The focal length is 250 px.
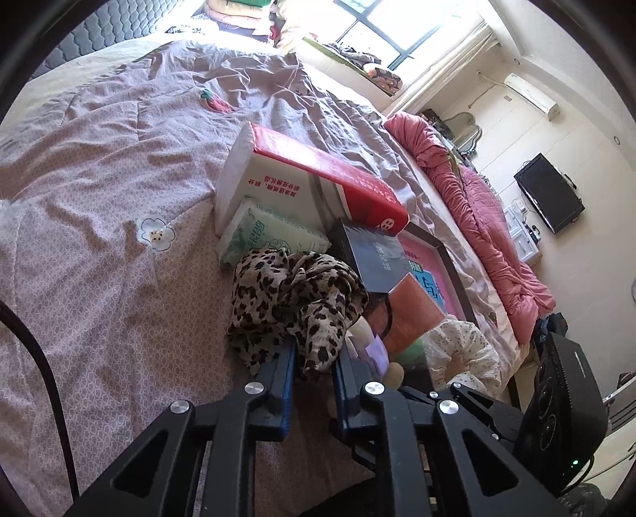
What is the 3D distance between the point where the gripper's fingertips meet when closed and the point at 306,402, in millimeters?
60

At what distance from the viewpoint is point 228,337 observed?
0.496ft

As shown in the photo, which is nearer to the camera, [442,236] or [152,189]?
[152,189]

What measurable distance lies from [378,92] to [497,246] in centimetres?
266.4

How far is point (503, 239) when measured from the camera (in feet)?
2.688

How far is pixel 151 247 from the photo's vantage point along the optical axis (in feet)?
0.462

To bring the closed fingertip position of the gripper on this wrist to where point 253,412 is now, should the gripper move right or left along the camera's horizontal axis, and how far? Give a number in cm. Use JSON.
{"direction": "left", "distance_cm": 2.0}

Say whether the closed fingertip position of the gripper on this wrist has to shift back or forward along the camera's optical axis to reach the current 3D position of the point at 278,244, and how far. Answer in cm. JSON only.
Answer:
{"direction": "forward", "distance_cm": 4.1}

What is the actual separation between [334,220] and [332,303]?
118 mm

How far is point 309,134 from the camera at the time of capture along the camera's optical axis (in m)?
0.415

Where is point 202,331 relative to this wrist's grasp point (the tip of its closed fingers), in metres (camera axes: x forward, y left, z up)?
(0.013, 0.072, 0.001)

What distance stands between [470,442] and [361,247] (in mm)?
165

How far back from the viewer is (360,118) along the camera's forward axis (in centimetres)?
67.6

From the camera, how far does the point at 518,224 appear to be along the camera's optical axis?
1630 millimetres

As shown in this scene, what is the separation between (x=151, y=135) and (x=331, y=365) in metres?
0.280

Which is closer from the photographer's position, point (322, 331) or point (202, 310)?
point (322, 331)

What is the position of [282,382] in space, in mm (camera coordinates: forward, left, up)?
(81, 12, -37)

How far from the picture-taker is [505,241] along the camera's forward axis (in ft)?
2.703

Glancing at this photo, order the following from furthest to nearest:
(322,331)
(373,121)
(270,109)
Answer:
(373,121) → (270,109) → (322,331)

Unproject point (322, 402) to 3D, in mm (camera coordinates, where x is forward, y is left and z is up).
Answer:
(165, -5, -92)

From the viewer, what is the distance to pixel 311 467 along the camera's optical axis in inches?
5.37

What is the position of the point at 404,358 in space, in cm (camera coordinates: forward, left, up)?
(18.9, -7.5, -6.7)

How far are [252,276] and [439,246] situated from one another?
16.54 inches

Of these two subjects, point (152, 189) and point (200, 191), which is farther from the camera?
point (200, 191)

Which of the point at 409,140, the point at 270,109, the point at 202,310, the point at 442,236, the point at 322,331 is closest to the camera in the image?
the point at 322,331

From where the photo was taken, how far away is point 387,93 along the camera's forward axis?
234.6cm

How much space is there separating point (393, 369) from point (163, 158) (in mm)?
278
